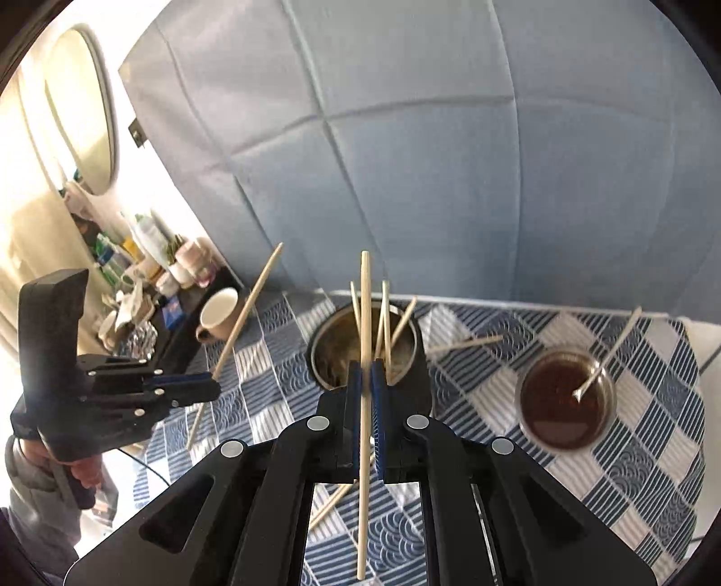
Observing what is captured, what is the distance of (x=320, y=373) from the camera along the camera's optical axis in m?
0.243

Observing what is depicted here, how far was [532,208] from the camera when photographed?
0.861 feet

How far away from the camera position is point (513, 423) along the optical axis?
0.941 feet

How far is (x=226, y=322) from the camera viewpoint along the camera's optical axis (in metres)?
0.484

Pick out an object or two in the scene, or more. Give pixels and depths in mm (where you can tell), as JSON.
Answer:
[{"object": "dark holder", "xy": [327, 351], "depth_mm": 275}, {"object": "beige mug", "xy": [218, 315], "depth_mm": 521}, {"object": "spoon", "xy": [602, 365]}, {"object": "cluttered shelf", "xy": [134, 280]}]

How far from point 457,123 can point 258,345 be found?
479 mm

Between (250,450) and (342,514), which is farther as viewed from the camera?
(342,514)

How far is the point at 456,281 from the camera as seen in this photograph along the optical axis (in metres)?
0.401

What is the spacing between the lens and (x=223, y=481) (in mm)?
53

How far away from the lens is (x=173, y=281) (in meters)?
0.593

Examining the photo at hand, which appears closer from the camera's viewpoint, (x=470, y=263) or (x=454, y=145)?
(x=454, y=145)

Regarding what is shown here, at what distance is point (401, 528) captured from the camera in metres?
0.240

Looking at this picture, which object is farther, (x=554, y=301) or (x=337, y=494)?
(x=554, y=301)

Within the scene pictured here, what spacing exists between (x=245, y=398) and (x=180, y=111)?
0.497 m

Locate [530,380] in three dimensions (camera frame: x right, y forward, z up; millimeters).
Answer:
(213, 288, -100)

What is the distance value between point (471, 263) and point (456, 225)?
0.068 metres

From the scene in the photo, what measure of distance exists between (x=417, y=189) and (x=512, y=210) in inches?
4.59

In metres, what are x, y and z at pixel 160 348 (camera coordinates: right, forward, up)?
(-0.429, 0.478, -0.105)
